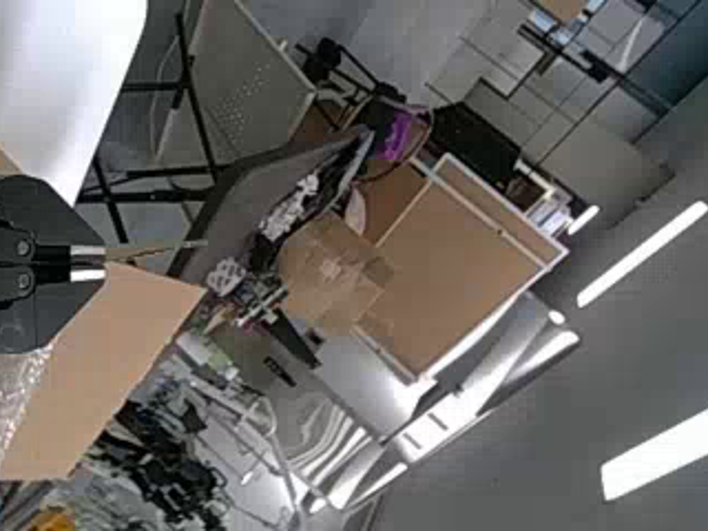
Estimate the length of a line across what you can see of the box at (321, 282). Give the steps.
Physical size ~ 32.9 cm
Edge pixels: (294, 314), (360, 237)
Apparent size = sqrt((360 - 294)**2 + (314 - 237)**2) = 101 px
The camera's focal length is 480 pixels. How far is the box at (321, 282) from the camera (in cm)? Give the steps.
Distance = focal length * physical size / apparent size = 480 * 32.9 / 101 = 156.4 cm
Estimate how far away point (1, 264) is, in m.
0.122
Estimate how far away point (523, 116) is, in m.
6.068
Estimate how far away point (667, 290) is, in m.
3.390
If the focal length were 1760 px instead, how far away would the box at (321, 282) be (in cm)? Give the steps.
Distance = focal length * physical size / apparent size = 1760 * 32.9 / 101 = 573.3 cm
